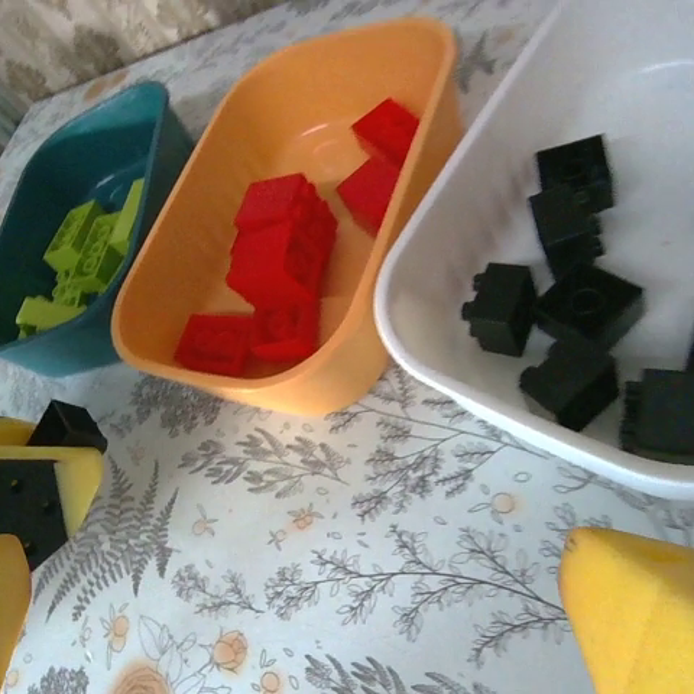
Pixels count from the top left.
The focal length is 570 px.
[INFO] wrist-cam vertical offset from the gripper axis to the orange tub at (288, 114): 51 millimetres up.
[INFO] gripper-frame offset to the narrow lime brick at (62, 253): 181 millimetres left, 53 millimetres down, 379 millimetres forward.
